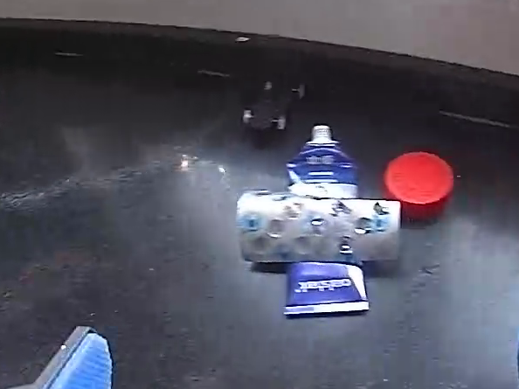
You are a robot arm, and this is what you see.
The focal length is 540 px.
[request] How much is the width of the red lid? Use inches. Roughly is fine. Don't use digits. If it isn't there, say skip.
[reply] two inches
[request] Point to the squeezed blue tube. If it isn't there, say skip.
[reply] x=325, y=164
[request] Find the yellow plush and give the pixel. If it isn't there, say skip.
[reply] skip
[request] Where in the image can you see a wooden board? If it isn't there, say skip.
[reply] skip
